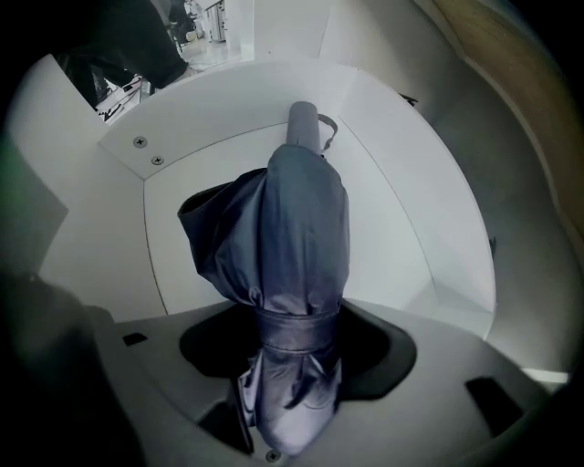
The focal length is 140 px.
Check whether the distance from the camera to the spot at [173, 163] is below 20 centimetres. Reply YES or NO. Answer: NO
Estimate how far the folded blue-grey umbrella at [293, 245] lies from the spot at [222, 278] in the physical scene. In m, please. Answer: Roughly 0.048 metres.
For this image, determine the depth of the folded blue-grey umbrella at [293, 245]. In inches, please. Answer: Somewhere near 2.7 inches.
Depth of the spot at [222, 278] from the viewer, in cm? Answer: 7.4 centimetres, roughly.
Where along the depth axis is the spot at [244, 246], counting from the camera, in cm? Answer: It's about 7.1 centimetres away.
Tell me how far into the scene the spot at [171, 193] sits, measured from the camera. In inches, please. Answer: Maybe 9.7 inches.
